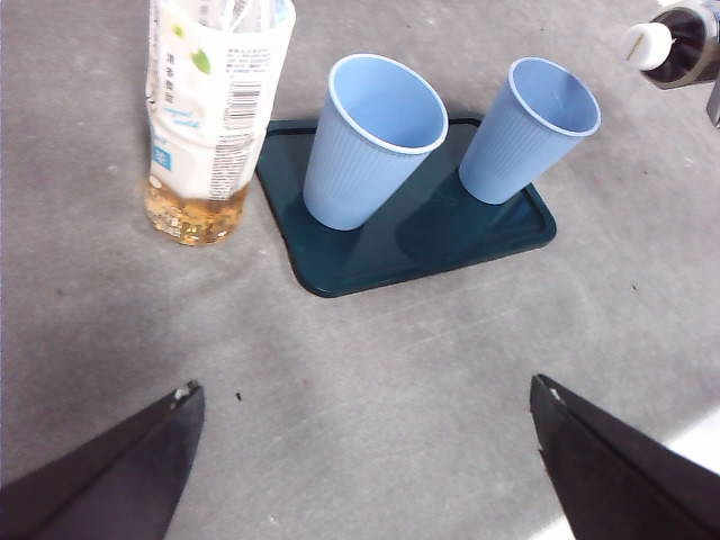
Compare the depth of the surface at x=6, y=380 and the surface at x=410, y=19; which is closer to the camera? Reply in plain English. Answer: The surface at x=6, y=380, I think.
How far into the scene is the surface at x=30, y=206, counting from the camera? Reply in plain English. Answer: 0.322 m.
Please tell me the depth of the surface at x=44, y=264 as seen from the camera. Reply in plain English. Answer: 0.308 m or so.
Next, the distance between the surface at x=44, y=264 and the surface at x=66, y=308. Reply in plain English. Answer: They're about 0.032 m apart.
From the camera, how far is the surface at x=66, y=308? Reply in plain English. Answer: 0.301 m from the camera.
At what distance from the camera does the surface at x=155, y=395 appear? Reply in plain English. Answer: Estimated at 0.296 m.
